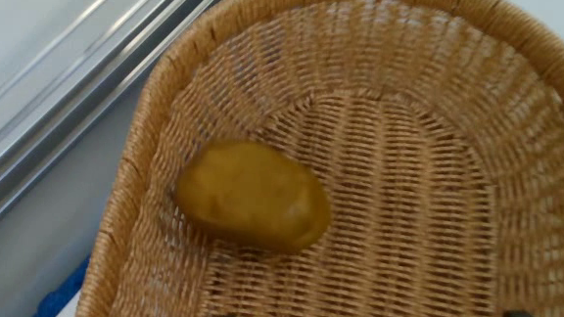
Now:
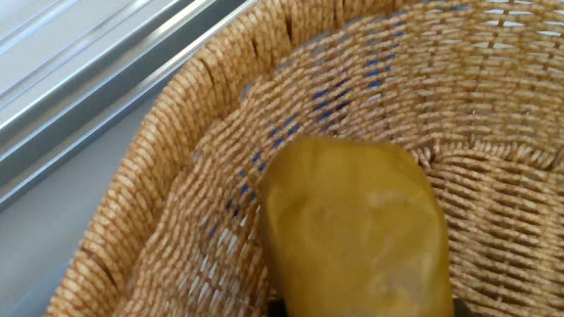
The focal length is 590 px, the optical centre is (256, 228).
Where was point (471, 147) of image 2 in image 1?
[332, 92]
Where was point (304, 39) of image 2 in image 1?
[222, 39]
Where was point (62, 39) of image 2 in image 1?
[66, 59]
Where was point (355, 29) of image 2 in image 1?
[251, 30]
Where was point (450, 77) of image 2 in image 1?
[314, 52]
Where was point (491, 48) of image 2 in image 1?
[333, 32]
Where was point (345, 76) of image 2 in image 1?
[251, 58]
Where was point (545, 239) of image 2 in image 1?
[377, 138]
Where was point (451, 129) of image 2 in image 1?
[320, 83]
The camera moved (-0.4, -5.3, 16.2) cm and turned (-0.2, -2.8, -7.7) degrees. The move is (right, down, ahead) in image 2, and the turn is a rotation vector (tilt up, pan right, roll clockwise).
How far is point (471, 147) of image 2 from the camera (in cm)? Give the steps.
Same point in image 1: (332, 92)
Lens distortion: small
With the camera's turn undone = (332, 92) rotated by (0.2, 2.8, 7.7) degrees = (379, 102)
Disparity in x = 379 - 471 = -92 px
Pixels from centre = 379 - 256 = 123 px
Depth = (focal length × move right - pixels from centre × move ahead) / disparity = (590 × (-0.4) - 123 × 16.2) / (-92) = (-236 - 1992.6) / (-92) = -2228.6 / (-92) = 24.2 cm
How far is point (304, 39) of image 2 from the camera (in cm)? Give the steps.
Same point in image 1: (222, 39)
Lens distortion: small
With the camera's turn undone = (222, 39) rotated by (0.2, 2.8, 7.7) degrees = (277, 36)
Disparity in x = 277 - 304 = -27 px
Pixels from centre = 277 - 256 = 21 px
Depth = (focal length × move right - pixels from centre × move ahead) / disparity = (590 × (-0.4) - 21 × 16.2) / (-27) = (-236 - 340.2) / (-27) = -576.2 / (-27) = 21.3 cm
